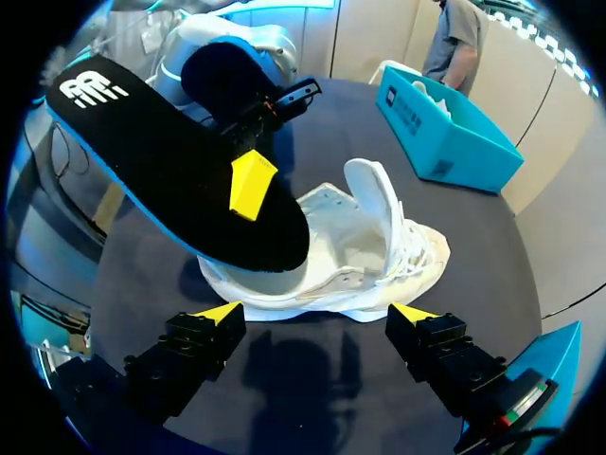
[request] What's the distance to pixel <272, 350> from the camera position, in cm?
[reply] I'd estimate 19.7 centimeters.
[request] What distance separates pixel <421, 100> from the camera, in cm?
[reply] Somewhere near 29.5 centimeters.
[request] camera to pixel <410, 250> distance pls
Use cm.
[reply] About 16.8 centimeters from the camera.
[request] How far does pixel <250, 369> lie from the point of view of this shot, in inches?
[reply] Estimated at 7.2 inches.
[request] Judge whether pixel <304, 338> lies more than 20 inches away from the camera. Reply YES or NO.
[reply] NO
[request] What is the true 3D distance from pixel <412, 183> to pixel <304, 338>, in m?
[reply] Around 0.324 meters.
